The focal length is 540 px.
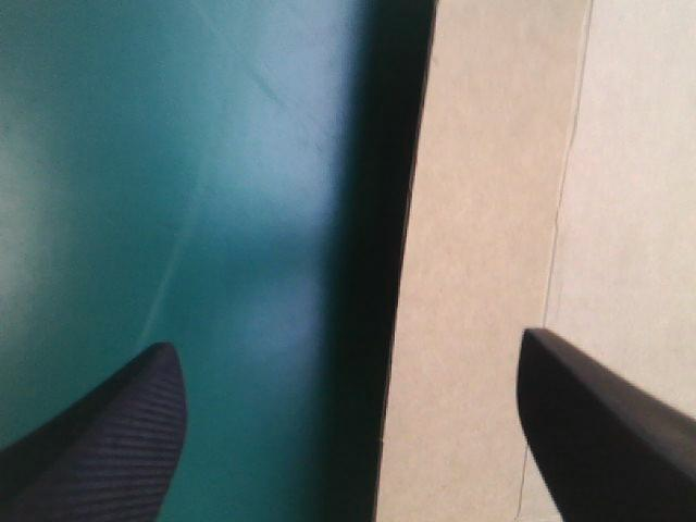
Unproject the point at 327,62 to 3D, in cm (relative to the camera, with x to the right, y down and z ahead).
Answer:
(-0.6, -6.5, 20.5)

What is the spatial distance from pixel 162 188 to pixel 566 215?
172 mm

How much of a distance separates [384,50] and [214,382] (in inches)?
5.67

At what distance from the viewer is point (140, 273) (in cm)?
19.5

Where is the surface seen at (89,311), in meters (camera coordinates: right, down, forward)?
(-0.089, 0.027, 0.190)

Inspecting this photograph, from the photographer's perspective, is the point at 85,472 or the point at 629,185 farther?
the point at 629,185

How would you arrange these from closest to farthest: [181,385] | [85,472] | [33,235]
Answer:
1. [85,472]
2. [181,385]
3. [33,235]

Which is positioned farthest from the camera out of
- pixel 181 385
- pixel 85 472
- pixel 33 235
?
pixel 33 235

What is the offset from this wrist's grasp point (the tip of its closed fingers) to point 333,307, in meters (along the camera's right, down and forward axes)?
(-0.006, -0.002, 0.096)

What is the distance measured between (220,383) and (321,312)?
0.05 meters

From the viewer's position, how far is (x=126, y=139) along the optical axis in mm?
189

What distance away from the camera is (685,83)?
0.823 ft

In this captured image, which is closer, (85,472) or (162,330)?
(85,472)

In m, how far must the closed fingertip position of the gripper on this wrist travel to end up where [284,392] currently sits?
0.10

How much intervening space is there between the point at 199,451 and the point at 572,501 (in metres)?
0.15

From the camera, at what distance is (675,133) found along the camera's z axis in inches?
9.95

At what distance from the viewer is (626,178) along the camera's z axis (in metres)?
0.25

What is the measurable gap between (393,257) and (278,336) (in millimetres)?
56

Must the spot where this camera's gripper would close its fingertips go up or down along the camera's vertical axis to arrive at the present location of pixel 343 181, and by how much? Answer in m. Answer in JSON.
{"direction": "up", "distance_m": 0.052}

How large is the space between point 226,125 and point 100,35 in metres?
0.05

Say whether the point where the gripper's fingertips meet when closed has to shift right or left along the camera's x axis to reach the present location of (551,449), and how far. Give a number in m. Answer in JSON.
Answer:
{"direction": "right", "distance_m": 0.038}

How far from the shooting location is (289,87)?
0.663 ft

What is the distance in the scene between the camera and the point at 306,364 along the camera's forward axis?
0.22 m

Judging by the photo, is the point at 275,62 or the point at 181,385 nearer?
the point at 181,385

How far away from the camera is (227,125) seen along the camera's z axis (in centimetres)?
19.8

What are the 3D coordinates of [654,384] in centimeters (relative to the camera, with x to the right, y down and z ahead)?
(15.4, 7.5, 26.9)

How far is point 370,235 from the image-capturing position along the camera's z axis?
0.22 meters
